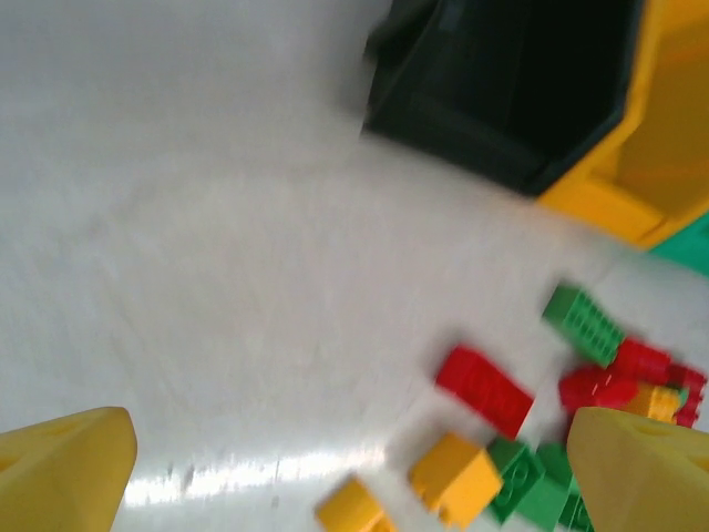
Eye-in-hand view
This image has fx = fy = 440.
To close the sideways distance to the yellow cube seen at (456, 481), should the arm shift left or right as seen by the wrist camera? right
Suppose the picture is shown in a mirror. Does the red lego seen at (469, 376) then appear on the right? no
